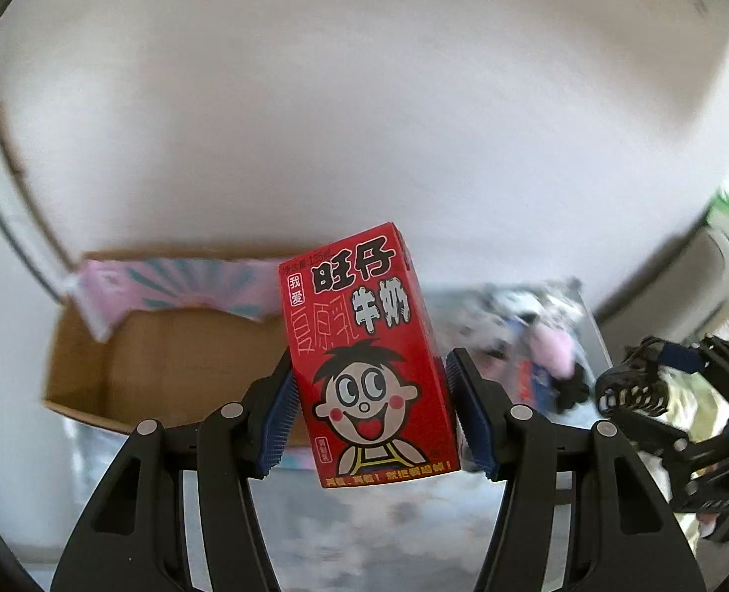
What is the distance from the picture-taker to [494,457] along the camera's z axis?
0.066 m

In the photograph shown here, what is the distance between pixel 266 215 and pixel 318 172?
68mm

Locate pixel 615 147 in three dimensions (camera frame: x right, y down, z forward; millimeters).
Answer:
(300, -182, 240)

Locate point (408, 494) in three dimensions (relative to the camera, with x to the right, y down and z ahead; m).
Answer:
(0.041, 0.194, 0.250)

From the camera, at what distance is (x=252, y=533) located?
4.3 centimetres

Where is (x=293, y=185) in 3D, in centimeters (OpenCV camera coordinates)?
(-6.4, -9.9, 25.8)

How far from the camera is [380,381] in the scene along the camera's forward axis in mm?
95

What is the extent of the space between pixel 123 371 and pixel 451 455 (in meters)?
0.375

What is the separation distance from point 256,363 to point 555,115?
0.407m

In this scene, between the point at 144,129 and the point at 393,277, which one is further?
the point at 144,129

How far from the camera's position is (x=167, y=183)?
0.230m

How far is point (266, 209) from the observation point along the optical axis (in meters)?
0.273

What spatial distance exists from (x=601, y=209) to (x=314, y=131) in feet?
1.255

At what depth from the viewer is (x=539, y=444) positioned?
0.061 meters

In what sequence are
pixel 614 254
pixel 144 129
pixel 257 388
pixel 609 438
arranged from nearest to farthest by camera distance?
pixel 609 438 < pixel 257 388 < pixel 144 129 < pixel 614 254

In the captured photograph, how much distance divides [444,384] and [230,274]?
0.270m

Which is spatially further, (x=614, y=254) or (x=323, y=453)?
(x=614, y=254)

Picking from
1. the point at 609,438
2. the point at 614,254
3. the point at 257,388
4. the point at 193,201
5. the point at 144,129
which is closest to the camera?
the point at 609,438

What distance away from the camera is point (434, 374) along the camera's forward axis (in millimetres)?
91

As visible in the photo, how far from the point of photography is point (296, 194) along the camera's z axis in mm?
266

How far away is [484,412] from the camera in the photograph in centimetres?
7.8

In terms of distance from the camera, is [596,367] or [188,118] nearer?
[188,118]

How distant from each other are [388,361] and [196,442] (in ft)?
0.213
